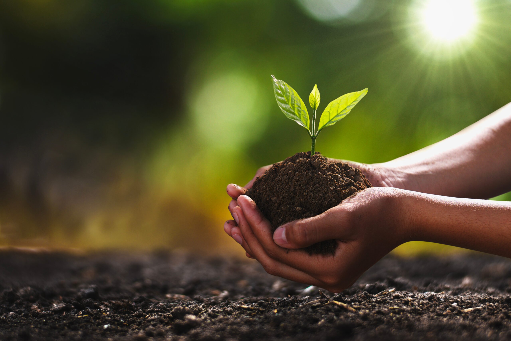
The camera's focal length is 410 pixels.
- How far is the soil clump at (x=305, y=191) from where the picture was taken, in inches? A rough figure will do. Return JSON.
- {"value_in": 13}
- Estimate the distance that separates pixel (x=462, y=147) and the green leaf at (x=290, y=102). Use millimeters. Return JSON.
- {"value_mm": 190}
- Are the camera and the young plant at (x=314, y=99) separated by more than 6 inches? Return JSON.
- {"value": true}
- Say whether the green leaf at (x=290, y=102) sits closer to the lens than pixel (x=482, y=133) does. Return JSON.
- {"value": true}
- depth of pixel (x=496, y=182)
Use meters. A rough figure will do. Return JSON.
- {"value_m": 0.41}
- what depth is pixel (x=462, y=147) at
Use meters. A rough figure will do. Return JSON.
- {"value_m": 0.41}
